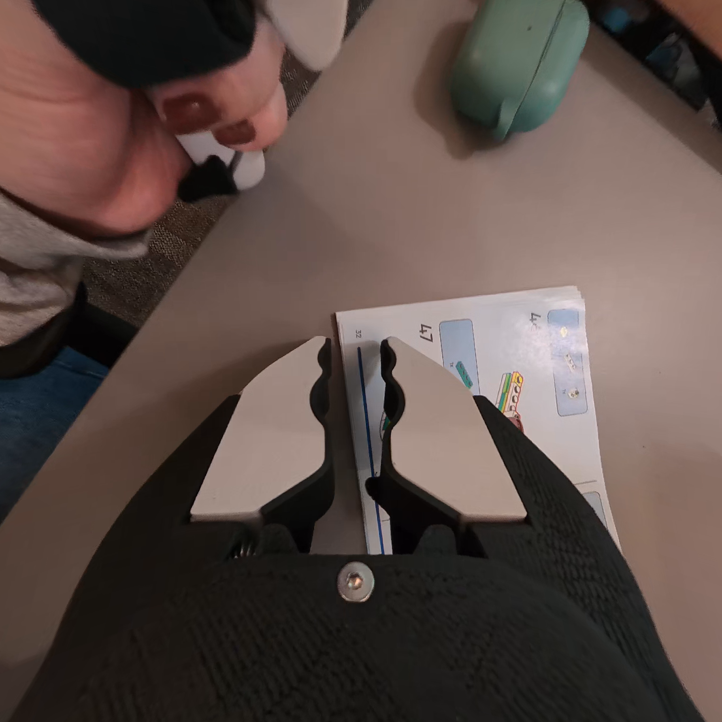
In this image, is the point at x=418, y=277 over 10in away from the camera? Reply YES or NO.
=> NO
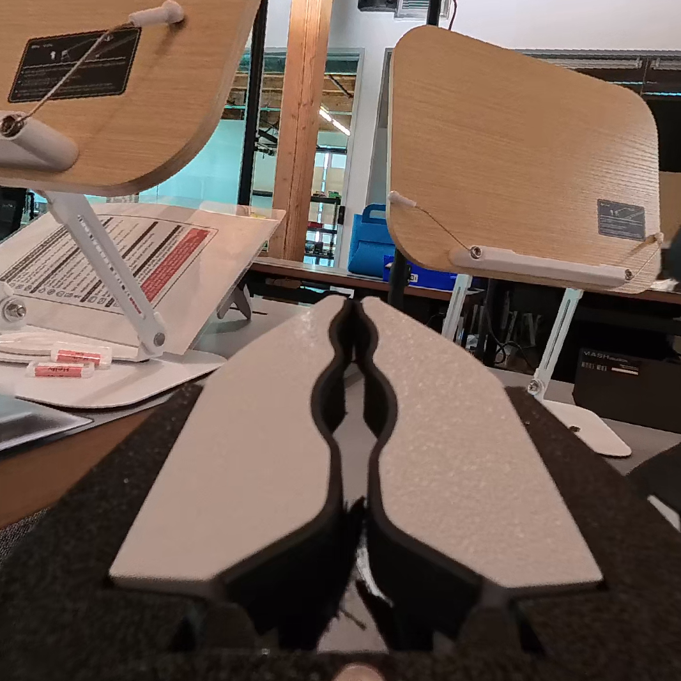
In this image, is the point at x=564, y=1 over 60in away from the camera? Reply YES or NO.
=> YES
